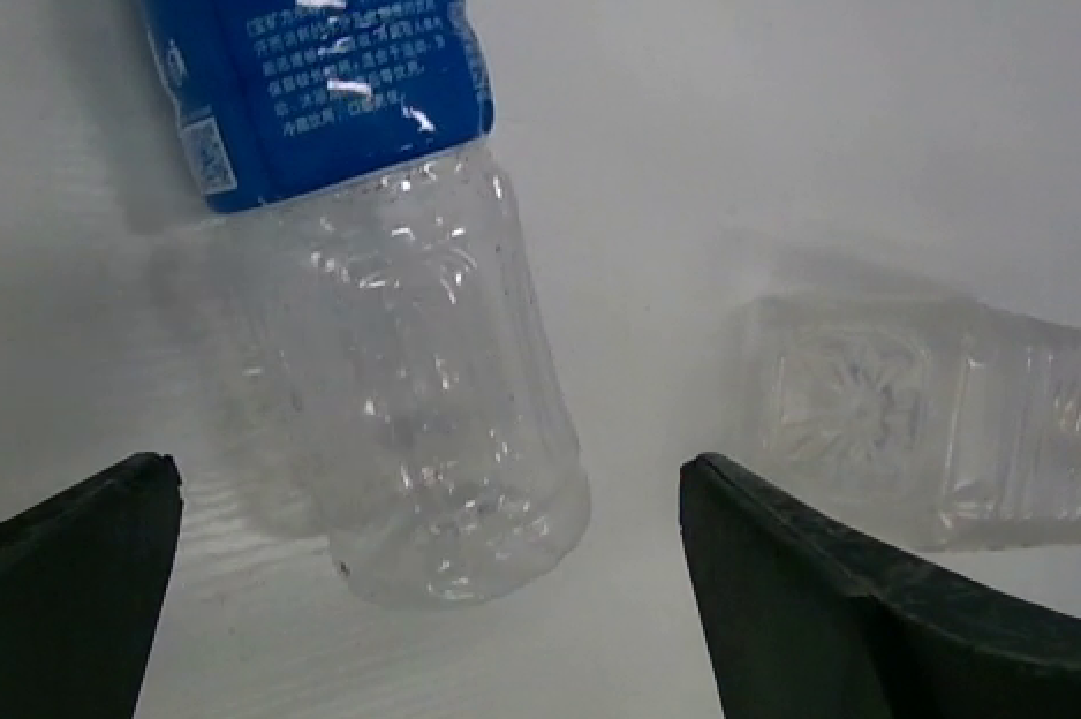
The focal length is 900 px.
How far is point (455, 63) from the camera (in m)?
0.174
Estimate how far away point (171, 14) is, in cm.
16.4
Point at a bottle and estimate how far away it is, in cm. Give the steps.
Pixel: (943, 422)
Opposite edges: (955, 546), (966, 299)
Apparent span = sqrt((966 - 955)^2 + (546 - 299)^2) = 247 px
Physical span ≈ 7.7 cm
Distance = focal length * physical span / apparent span = 900 * 7.7 / 247 = 28.1 cm
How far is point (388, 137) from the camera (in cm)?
16.8
